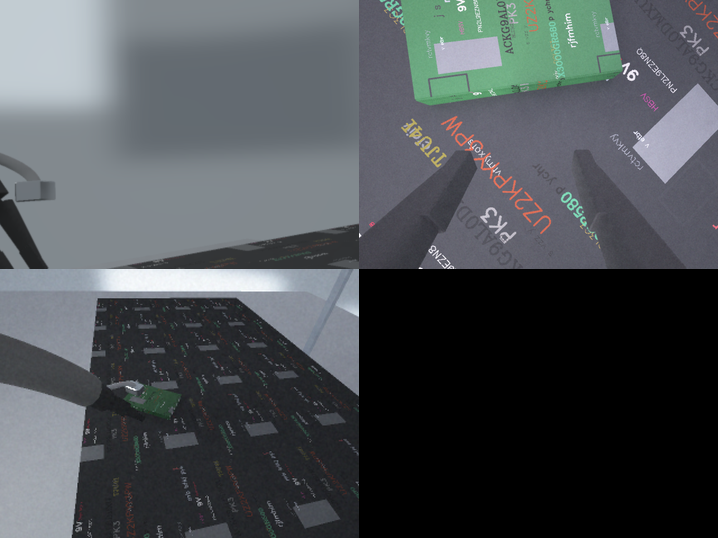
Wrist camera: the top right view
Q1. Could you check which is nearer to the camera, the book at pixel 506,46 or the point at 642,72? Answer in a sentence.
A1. In the depth comparison of the book at pixel 506,46 and the point at 642,72, the closer one is the book at pixel 506,46.

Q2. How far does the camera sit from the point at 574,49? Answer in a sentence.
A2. The point at 574,49 lies at roughly 11.9 cm from the camera.

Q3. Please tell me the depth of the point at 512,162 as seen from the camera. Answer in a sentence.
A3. The distance between the lens and the point at 512,162 is 12.8 cm.

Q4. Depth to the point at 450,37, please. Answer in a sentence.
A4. The estimated depth of the point at 450,37 from the camera is 11.3 cm.

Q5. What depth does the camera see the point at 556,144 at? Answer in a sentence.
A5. In this image, the depth of the point at 556,144 is roughly 13.1 cm.

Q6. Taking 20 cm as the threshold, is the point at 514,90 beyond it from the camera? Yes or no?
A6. No.

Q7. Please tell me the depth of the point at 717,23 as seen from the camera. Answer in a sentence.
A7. From the lens, the point at 717,23 is about 14.7 cm away.

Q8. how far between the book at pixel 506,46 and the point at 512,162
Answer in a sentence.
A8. The actual distance between the book at pixel 506,46 and the point at 512,162 is close to 10.8 cm.

